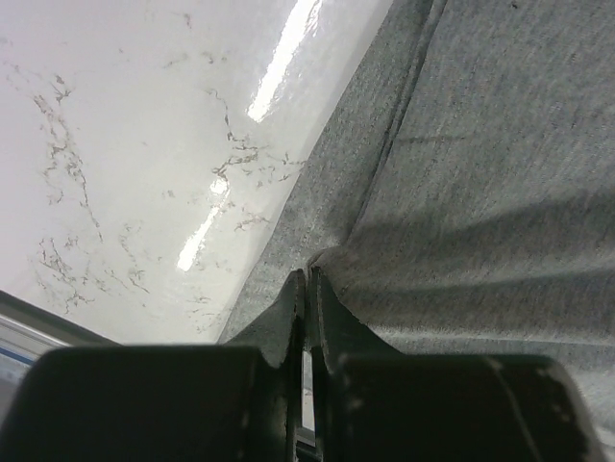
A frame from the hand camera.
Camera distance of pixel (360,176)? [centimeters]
About 15 cm from the camera.
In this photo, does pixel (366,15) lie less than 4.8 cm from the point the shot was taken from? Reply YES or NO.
NO.
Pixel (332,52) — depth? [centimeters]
About 12 cm from the camera.
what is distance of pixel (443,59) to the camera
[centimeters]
Roughly 12 cm from the viewpoint.
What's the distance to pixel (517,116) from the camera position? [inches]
Pixel (517,116) sits about 5 in away.
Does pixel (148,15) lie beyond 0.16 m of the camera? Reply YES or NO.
NO.
